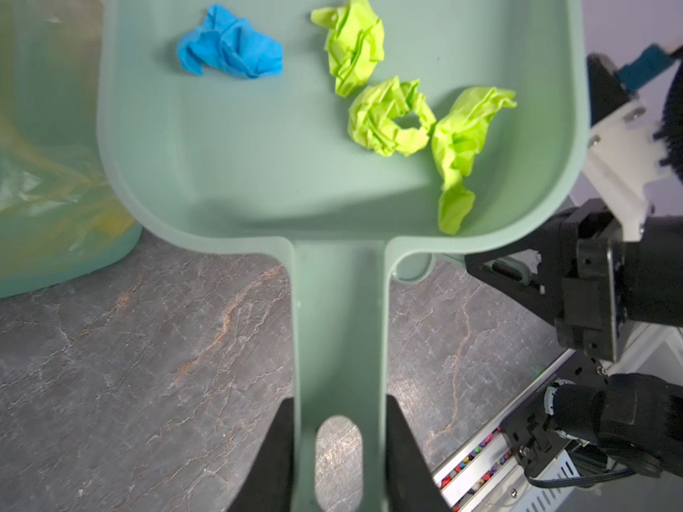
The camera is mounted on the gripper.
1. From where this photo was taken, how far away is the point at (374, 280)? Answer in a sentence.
It's 0.077 m away.
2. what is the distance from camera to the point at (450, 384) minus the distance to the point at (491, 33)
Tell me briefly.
Around 0.280 m, I think.
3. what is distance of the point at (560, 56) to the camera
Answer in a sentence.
It's 0.091 m away.
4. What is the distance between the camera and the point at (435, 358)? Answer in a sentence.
The point at (435, 358) sits about 0.396 m away.
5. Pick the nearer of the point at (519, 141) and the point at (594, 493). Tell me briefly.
the point at (519, 141)
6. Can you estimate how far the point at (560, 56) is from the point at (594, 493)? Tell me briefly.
Around 0.559 m.
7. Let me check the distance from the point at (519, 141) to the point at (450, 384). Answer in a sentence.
It comes to 0.359 m.
